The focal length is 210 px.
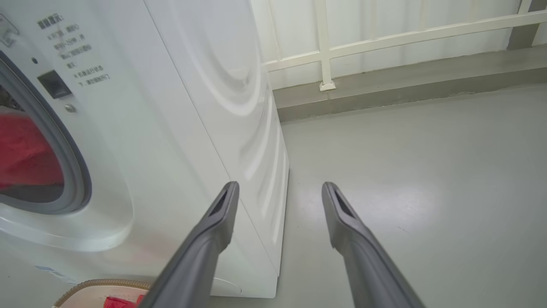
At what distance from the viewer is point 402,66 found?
1068 millimetres

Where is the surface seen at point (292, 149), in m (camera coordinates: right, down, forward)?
(0.081, -0.020, 0.856)

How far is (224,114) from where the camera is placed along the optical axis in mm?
283

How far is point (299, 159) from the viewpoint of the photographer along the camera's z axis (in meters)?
0.79

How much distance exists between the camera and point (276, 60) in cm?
102.0

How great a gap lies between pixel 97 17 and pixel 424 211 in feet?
2.15

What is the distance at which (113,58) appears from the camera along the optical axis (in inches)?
5.64

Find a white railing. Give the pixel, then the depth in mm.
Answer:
(384, 39), 901 mm

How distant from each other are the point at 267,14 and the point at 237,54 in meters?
0.74

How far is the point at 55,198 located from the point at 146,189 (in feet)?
0.71

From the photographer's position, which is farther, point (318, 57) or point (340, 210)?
point (318, 57)

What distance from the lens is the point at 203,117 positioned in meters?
0.23

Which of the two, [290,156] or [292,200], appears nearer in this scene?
[292,200]

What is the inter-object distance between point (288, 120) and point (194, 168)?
2.889 feet

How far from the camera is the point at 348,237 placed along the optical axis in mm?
75

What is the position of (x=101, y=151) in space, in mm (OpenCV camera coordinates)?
(-188, -3, 225)

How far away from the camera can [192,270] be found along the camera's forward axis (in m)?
0.06
